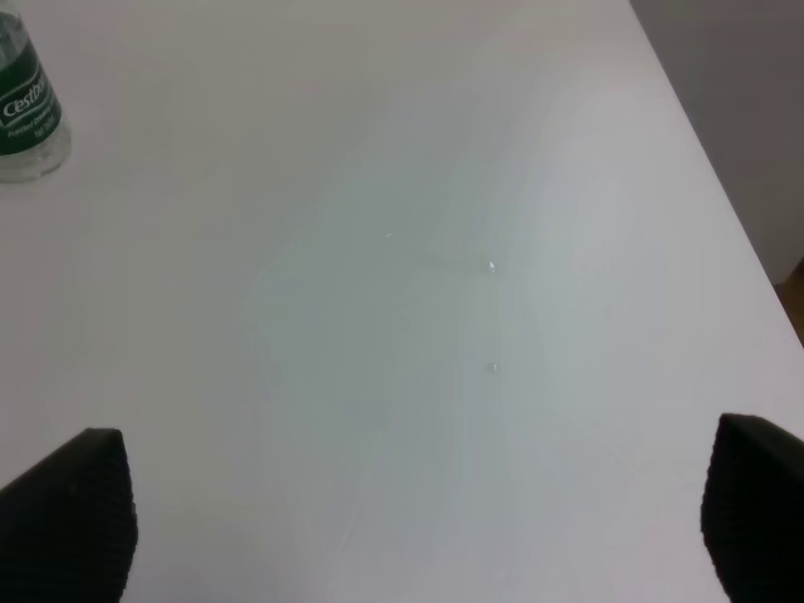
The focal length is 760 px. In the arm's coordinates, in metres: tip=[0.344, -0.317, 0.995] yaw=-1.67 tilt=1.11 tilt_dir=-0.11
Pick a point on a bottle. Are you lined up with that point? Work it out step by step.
Bottle: pixel (23, 108)
Spot straight below the gripper: below the image
Offset right in the image: about -0.173 m
Offset up in the image: about 0.258 m
Image right, in the arm's axes = (cos(yaw), sin(yaw)) = (cos(-1.67), sin(-1.67)) = (-0.099, -0.995)
Image up, in the arm's axes = (-sin(yaw), cos(yaw)) = (0.995, -0.099)
Move = offset right * image right + offset up * image up = -0.173 * (-0.099, -0.995) + 0.258 * (0.995, -0.099) = (0.274, 0.147) m
New position = tip + move = (0.344, -0.317) + (0.274, 0.147) = (0.618, -0.170) m
Distance to move = sqrt(0.274^2 + 0.147^2) = 0.311 m
Lined up (within 0.02 m)? 0.311 >= 0.02, so no
